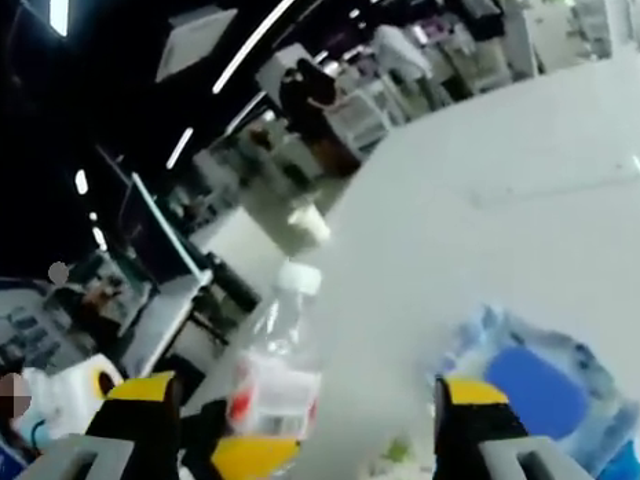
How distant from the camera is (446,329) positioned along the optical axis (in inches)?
11.73

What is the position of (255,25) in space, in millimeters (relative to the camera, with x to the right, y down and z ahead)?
(-895, -3205, 3382)

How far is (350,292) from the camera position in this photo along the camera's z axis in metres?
0.473

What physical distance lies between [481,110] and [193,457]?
3.010ft

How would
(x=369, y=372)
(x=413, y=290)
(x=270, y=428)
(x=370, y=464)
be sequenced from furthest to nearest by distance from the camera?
(x=413, y=290)
(x=369, y=372)
(x=370, y=464)
(x=270, y=428)

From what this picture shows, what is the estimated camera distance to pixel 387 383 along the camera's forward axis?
29.2 centimetres

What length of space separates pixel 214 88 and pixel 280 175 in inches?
75.89

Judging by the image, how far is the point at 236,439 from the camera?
0.446 feet

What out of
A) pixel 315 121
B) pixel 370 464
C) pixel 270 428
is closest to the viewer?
pixel 270 428

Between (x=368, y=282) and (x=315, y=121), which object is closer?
(x=368, y=282)

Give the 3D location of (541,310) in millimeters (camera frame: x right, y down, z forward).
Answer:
(227, 68, 227)

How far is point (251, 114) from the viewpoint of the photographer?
4.514 m

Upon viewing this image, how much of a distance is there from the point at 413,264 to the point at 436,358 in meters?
0.171

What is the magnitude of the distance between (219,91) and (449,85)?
11.902 ft

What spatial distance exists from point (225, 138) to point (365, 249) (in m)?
4.740

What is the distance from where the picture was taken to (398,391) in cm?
27.5

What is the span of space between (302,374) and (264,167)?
16.313ft

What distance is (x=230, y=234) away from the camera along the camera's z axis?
6.392ft

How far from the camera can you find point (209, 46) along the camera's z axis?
270.7cm

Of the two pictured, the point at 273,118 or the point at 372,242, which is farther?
the point at 273,118

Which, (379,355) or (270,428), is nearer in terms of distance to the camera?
(270,428)

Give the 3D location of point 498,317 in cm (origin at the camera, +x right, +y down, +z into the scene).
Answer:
(18.1, 7.5, 24.5)

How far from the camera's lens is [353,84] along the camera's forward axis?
315.2 cm
